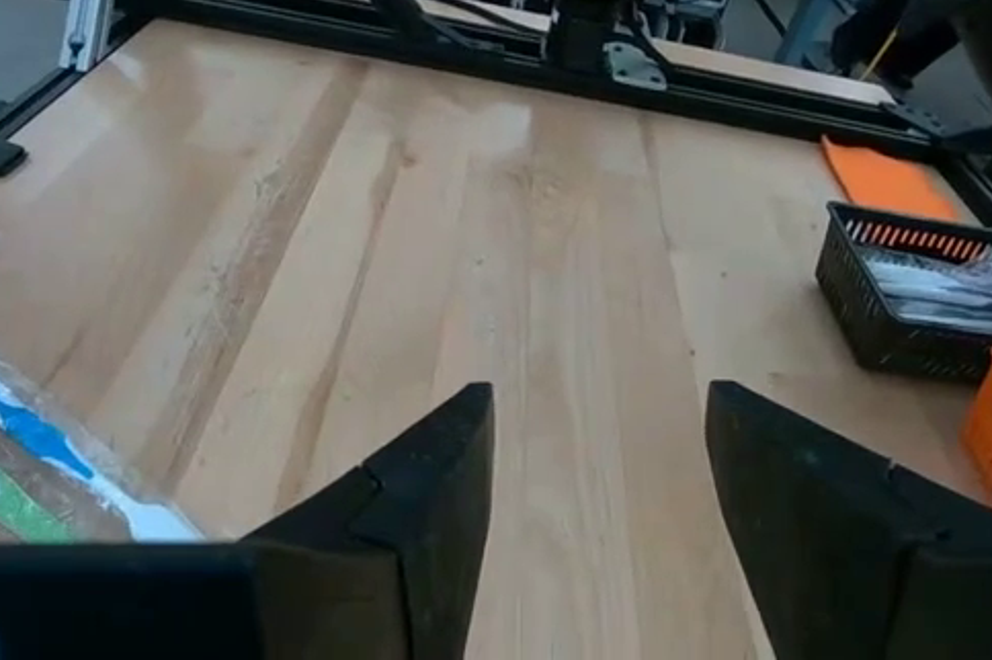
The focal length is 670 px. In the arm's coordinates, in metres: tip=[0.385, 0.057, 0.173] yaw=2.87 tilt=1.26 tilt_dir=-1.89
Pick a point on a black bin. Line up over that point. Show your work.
Black bin: at (941, 302)
Going straight down, the gripper lands: below the picture
Gap right in the picture ≈ 0.256 m
Gap up in the picture ≈ 0.231 m
Picture right, in the arm's axes = (cos(yaw), sin(yaw)) = (cos(2.87), sin(2.87)) = (-0.963, 0.268)
Picture up, in the arm's axes = (-sin(yaw), cos(yaw)) = (-0.268, -0.963)
Move = gap right × picture right + gap up × picture up = 0.256 × (-0.963, 0.268) + 0.231 × (-0.268, -0.963) = (-0.308, -0.154) m
New position = tip + move = (0.385, 0.057) + (-0.308, -0.154) = (0.077, -0.097) m
Length of the move = √((-0.308)² + (-0.154)²) = 0.344 m
Already lined up (within 0.02 m)? 0.344 ≥ 0.02, so no
